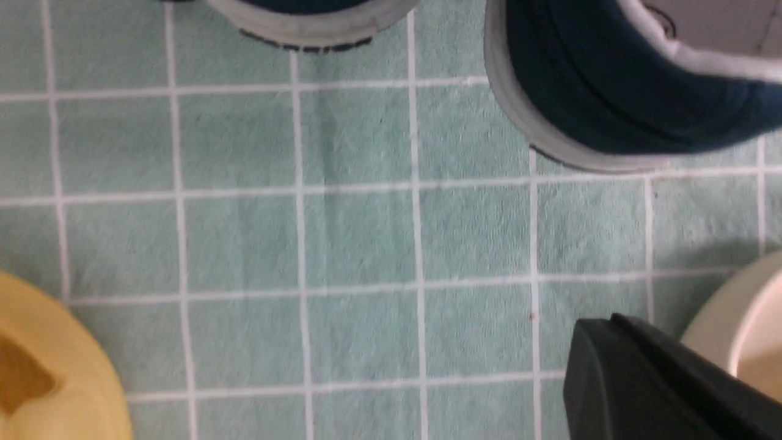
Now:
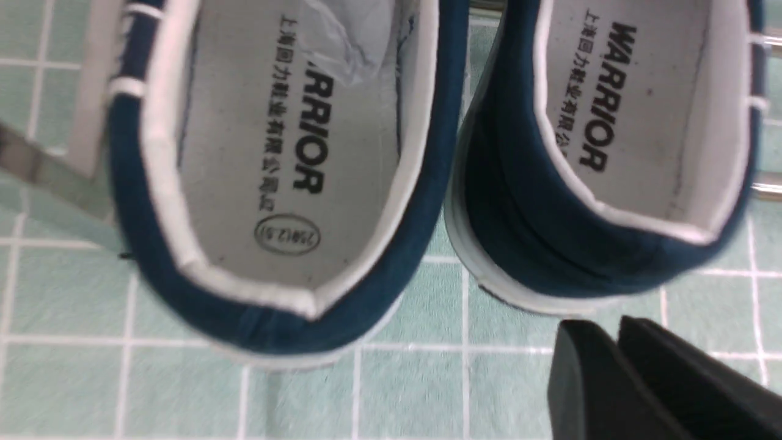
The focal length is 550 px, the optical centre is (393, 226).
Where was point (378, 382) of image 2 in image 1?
[429, 121]
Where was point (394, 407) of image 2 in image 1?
[449, 146]
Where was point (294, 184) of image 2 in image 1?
out of view
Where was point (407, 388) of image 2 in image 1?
[461, 126]
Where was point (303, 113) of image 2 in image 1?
out of view
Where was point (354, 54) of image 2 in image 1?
out of view
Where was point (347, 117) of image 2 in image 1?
out of view
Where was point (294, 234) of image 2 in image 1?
out of view
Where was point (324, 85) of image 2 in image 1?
out of view
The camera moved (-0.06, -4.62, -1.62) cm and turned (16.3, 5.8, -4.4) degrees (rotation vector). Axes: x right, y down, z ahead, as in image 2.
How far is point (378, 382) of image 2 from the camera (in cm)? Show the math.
Match in image 1: (429, 121)
Lens distortion: small
With the camera's turn undone = (429, 121) rotated by (-16.3, -5.8, 4.4) degrees = (375, 280)
Disparity in y = 280 - 382 = -102 px
Pixels from centre = 280 - 226 = 54 px
Depth = (focal length * move down - pixels from centre * move ahead) / disparity = (550 * (-4.62) - 54 * (-1.62)) / (-102) = (-2541 - (-87.48)) / (-102) = -2453.52 / (-102) = 24.1 cm
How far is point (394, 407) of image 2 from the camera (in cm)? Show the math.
Match in image 1: (449, 146)
Lens distortion: small
With the camera's turn undone = (449, 146) rotated by (-16.3, -5.8, 4.4) degrees = (393, 306)
Disparity in y = 306 - 407 = -101 px
Pixels from centre = 306 - 226 = 80 px
Depth = (focal length * move down - pixels from centre * move ahead) / disparity = (550 * (-4.62) - 80 * (-1.62)) / (-101) = (-2541 - (-129.6)) / (-101) = -2411.4 / (-101) = 23.9 cm
